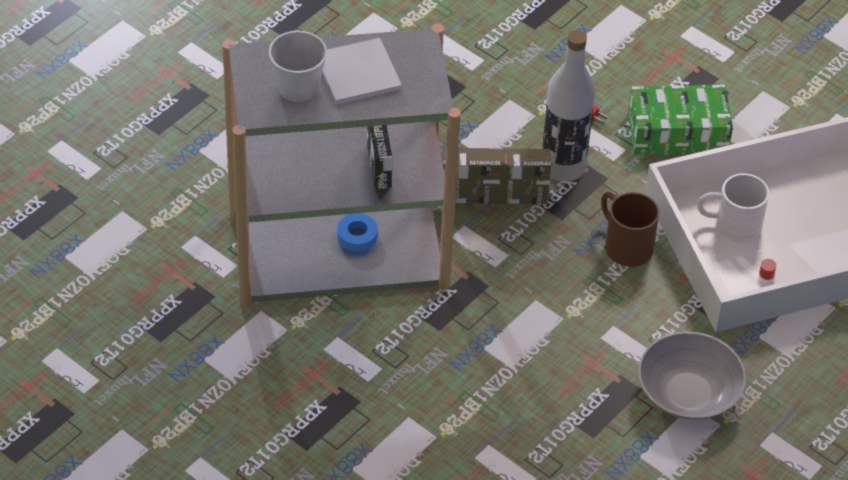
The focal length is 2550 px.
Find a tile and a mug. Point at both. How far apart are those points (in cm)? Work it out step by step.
Tile: pixel (359, 71), depth ~ 378.1 cm
Mug: pixel (739, 207), depth ~ 406.8 cm
Offset in the image plane ~ 63.1 cm
Depth offset = 406.8 - 378.1 = 28.7 cm
Distance = sqrt(offset in the image plane**2 + depth offset**2) = sqrt(63.1**2 + 28.7**2) = 69.3 cm
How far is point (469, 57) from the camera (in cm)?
438.2
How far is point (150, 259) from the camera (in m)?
4.073
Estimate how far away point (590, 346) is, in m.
3.987
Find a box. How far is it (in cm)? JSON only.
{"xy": [502, 175], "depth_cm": 411.7}
